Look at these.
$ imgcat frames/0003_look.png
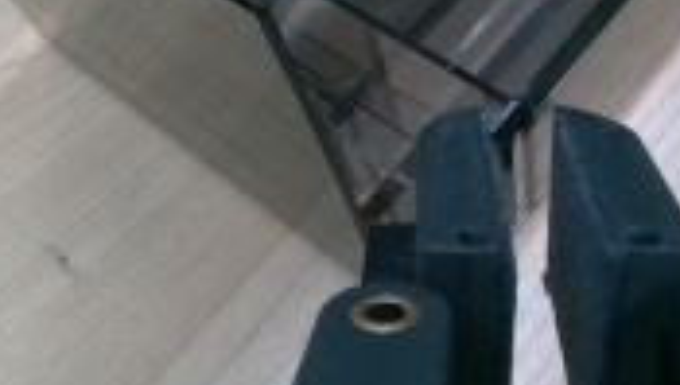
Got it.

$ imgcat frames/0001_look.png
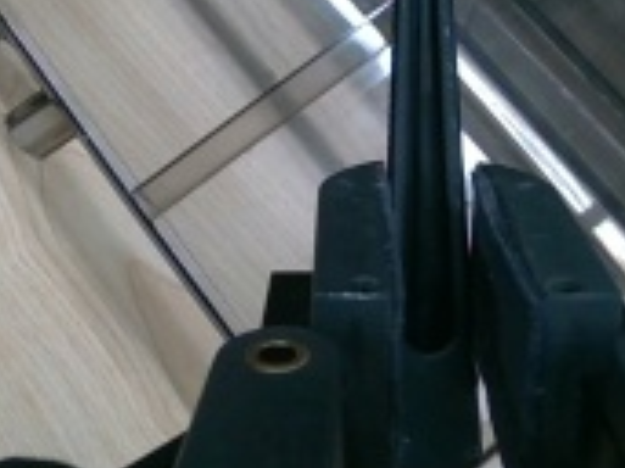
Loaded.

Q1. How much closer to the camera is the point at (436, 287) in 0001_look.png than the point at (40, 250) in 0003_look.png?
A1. 12.5 centimeters.

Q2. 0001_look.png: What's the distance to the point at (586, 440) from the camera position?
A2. 7.5 centimeters.

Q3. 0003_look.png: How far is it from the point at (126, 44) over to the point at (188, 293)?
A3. 6.2 centimeters.

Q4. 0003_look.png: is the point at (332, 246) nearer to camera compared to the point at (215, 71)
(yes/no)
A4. No.

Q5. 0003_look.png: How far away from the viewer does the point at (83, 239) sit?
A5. 22.0 centimeters.

